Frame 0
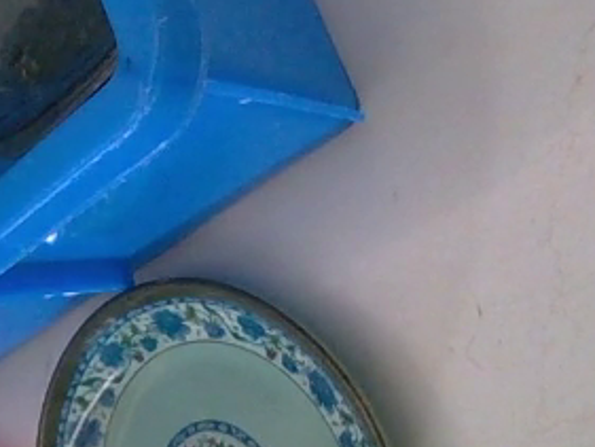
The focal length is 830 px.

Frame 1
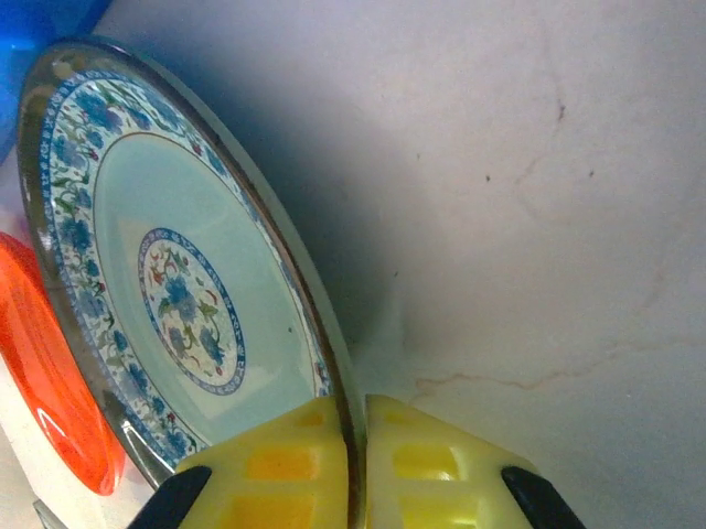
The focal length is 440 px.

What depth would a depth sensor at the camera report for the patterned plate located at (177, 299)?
5.1 inches
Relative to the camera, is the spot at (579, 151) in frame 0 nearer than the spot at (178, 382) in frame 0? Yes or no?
yes
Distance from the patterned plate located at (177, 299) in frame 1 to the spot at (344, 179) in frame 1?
3.0 inches
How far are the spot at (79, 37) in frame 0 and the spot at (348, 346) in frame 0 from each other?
5.1 inches
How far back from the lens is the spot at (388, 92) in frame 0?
9.1 inches
